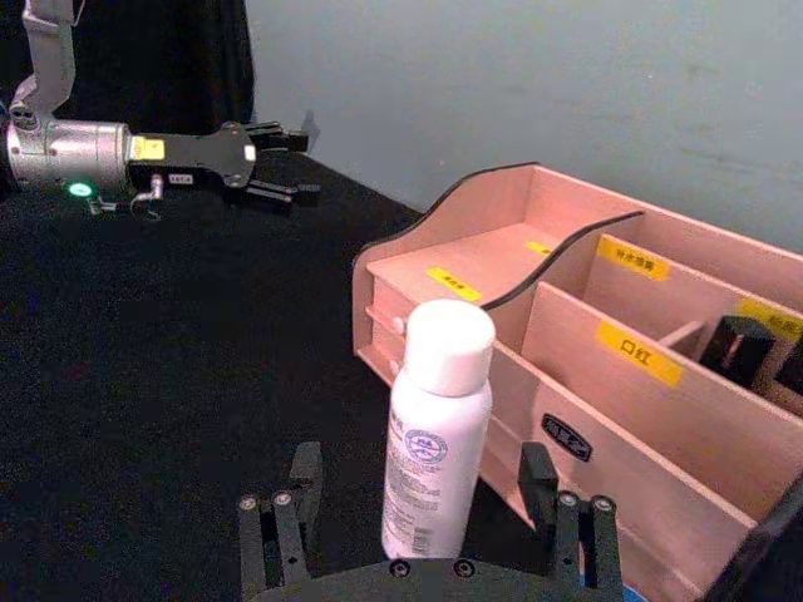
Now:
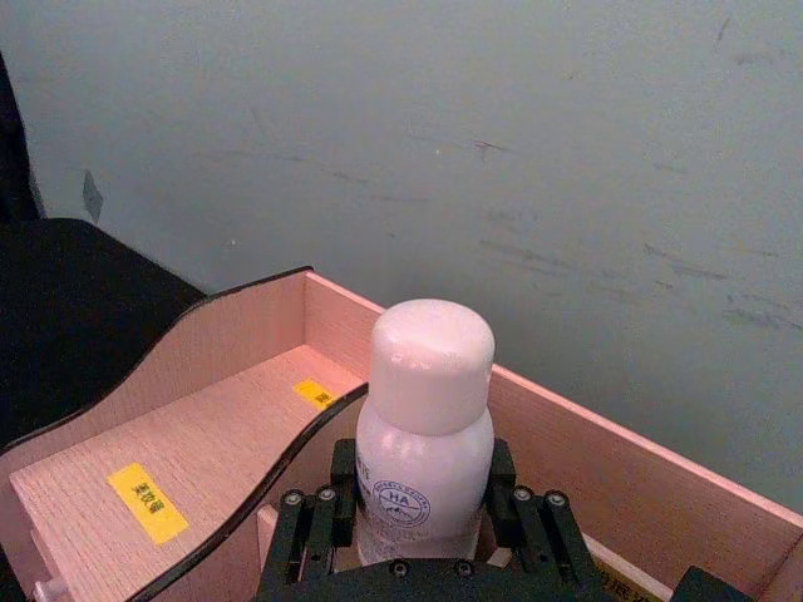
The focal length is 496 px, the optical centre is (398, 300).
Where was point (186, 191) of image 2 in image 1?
[404, 121]
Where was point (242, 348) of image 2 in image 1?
[489, 214]
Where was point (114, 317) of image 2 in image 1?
[345, 217]
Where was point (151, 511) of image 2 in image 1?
[458, 287]
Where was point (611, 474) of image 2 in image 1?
[785, 290]
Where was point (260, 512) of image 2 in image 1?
[540, 282]
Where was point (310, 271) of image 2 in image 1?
[537, 165]
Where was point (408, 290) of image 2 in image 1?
hidden
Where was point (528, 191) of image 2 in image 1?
[729, 104]
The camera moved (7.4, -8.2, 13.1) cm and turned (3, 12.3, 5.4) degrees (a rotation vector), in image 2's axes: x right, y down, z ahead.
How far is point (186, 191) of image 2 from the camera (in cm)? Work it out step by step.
Match in image 1: (404, 121)
Lens distortion: small
Corrected for the turn = (404, 121) rotated by (-3, -12.3, -5.4) degrees = (281, 151)
Parallax in x = 281 - 186 = 95 px
Pixels from centre = 281 - 398 = -117 px
Depth = (focal length * move right - pixels from centre * move ahead) / parallax = (496 * 7.4 - (-117) * 13.1) / 95 = (3670.4 - (-1532.7)) / 95 = 5203.1 / 95 = 54.8 cm
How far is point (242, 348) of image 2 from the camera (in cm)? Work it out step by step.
Match in image 1: (489, 214)
Lens distortion: small
Corrected for the turn = (489, 214) rotated by (-3, -12.3, -5.4) degrees = (374, 239)
Parallax in x = 374 - 242 = 132 px
Pixels from centre = 374 - 398 = -24 px
Depth = (focal length * move right - pixels from centre * move ahead) / parallax = (496 * 7.4 - (-24) * 13.1) / 132 = (3670.4 - (-314.4)) / 132 = 3984.8 / 132 = 30.2 cm
